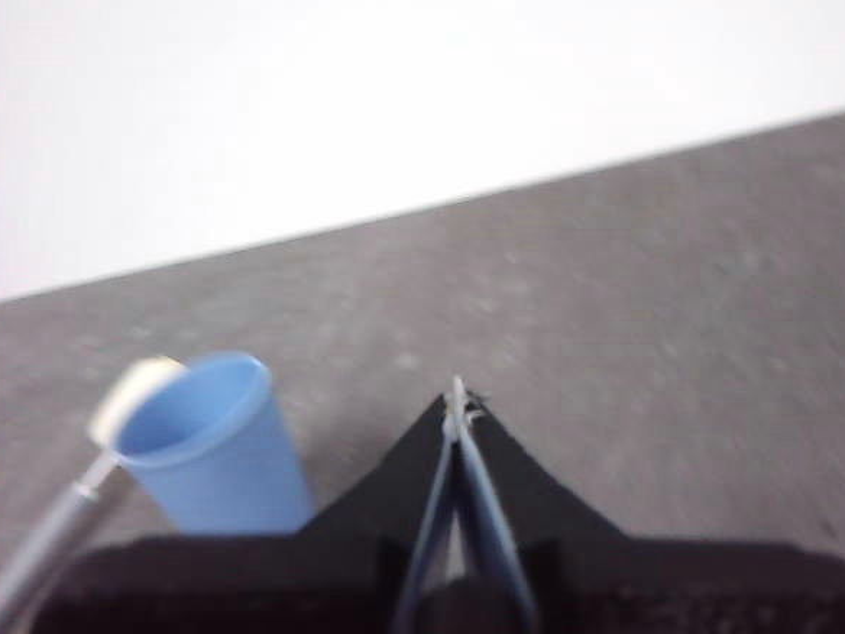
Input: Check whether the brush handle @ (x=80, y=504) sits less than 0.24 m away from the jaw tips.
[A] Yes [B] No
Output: [B] No
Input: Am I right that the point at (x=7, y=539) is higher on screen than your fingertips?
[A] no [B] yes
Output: [A] no
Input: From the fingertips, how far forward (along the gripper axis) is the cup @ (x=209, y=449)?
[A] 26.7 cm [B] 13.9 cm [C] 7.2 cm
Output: [B] 13.9 cm
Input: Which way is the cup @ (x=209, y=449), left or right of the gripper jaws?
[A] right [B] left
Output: [B] left
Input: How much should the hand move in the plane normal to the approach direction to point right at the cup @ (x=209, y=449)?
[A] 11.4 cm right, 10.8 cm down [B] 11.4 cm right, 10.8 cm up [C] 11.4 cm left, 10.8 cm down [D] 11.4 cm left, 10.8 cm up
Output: [C] 11.4 cm left, 10.8 cm down
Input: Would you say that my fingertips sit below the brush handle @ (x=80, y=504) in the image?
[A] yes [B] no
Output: [B] no
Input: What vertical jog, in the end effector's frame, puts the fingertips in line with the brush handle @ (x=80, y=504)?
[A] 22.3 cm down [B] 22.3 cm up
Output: [A] 22.3 cm down
